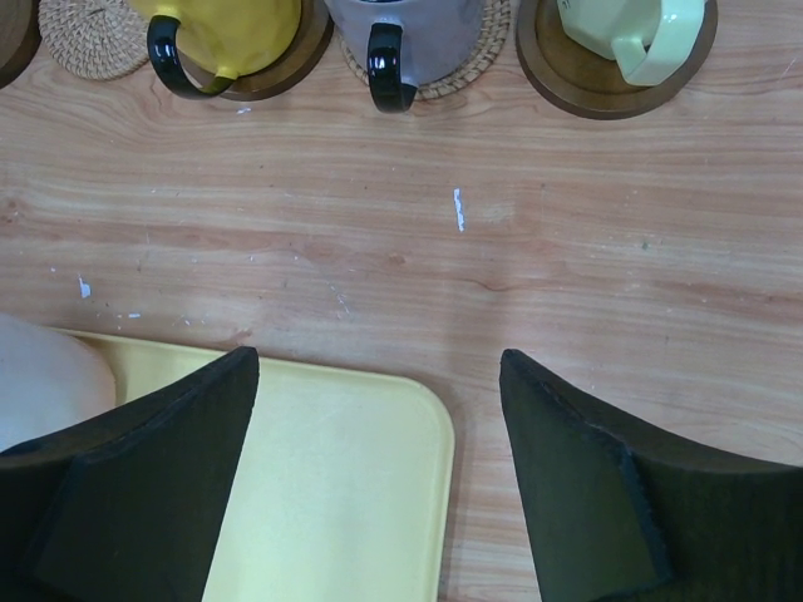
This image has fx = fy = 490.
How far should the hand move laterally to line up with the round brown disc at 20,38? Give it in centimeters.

25.5 left

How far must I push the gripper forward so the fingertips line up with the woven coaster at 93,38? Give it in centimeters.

27.0

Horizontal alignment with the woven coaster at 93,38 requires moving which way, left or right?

left

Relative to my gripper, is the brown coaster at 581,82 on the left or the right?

right

